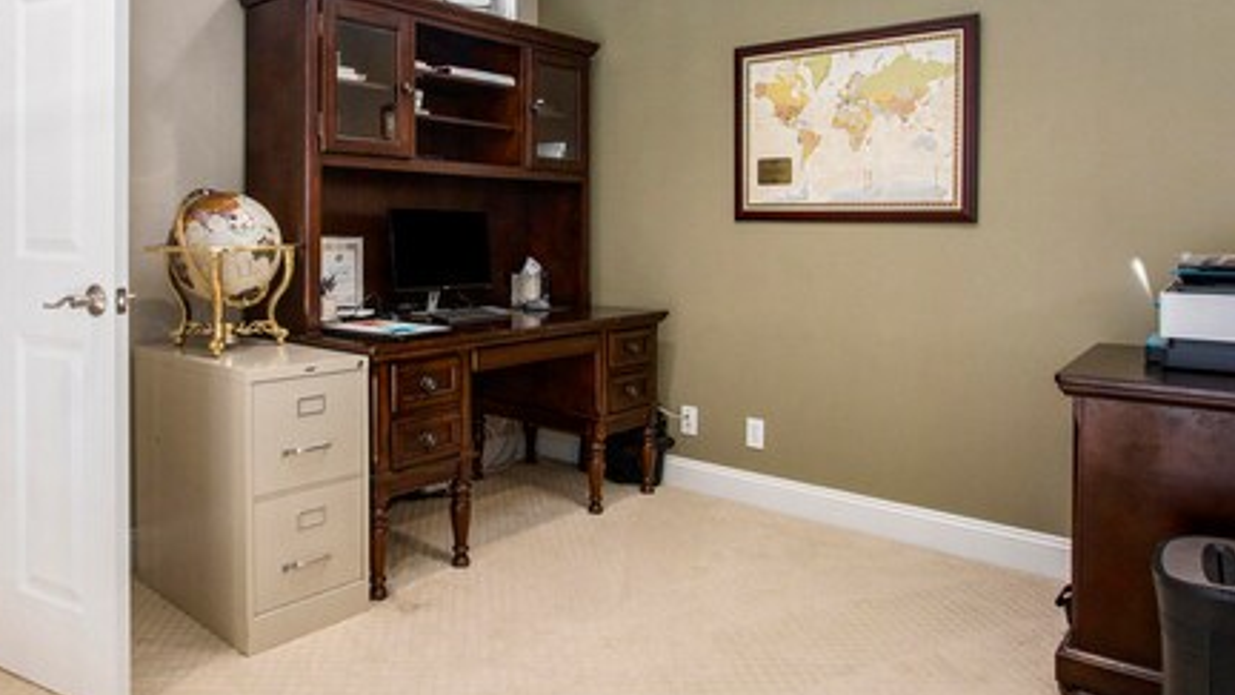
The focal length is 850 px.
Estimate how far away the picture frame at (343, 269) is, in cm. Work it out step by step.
Opposite edges: (341, 235), (343, 312)
Real size ≈ 29.3 cm
Apparent size = √((343 − 341)² + (312 − 235)²) = 77 px
Distance = focal length × real size ÷ apparent size = 850 × 29.3 ÷ 77 = 323.4 cm
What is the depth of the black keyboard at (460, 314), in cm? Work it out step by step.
Opposite edges: (430, 318), (513, 312)
Real size ≈ 32.1 cm
Apparent size = √((513 − 430)² + (318 − 312)²) = 83 px
Distance = focal length × real size ÷ apparent size = 850 × 32.1 ÷ 83 = 328.7 cm
